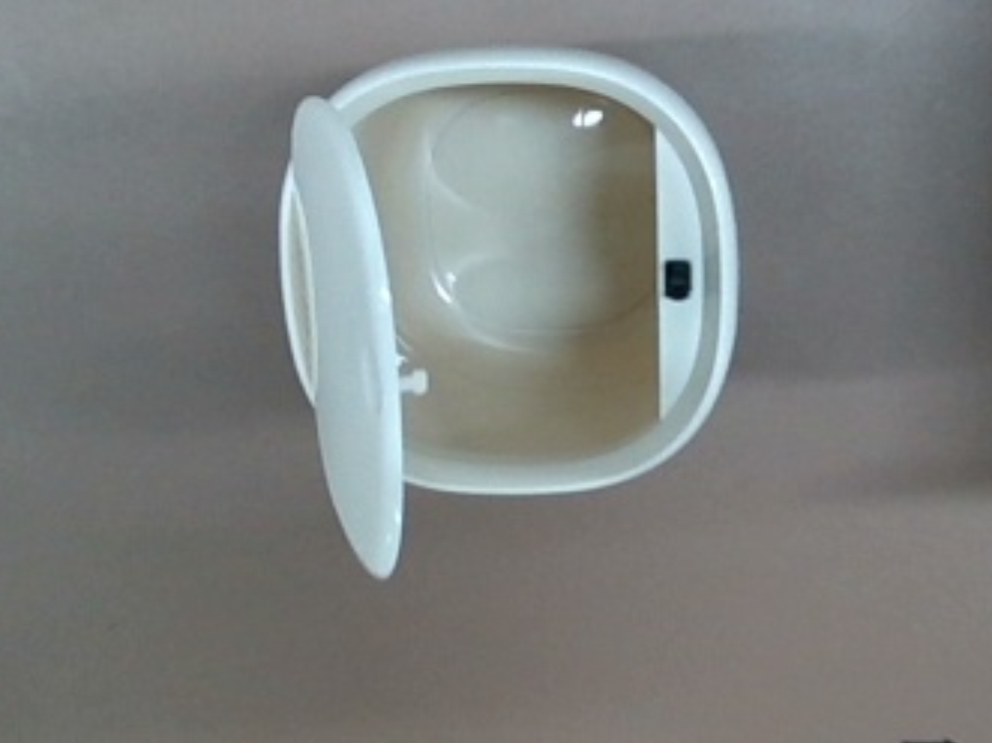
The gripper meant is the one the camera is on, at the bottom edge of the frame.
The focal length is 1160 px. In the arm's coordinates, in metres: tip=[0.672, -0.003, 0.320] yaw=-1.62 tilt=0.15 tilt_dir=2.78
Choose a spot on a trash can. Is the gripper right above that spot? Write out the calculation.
Trash can: pixel (543, 322)
Going straight down, the gripper lands at: (642, 338)
Offset right in the picture: about -0.046 m
Offset up in the picture: about -0.024 m
Picture right, in the arm's axes = (cos(yaw), sin(yaw)) = (cos(-1.62), sin(-1.62)) = (-0.049, -0.999)
Picture up, in the arm's axes = (-sin(yaw), cos(yaw)) = (0.999, -0.049)
Move = offset right * picture right + offset up * picture up = -0.046 * (-0.049, -0.999) + (-0.024) * (0.999, -0.049) = (-0.022, 0.047) m
New position = tip + move = (0.672, -0.003) + (-0.022, 0.047) = (0.650, 0.044) m
Distance to move = sqrt((-0.022)^2 + 0.047^2) = 0.052 m
Lined up (within 0.02 m)? 0.052 >= 0.02, so no
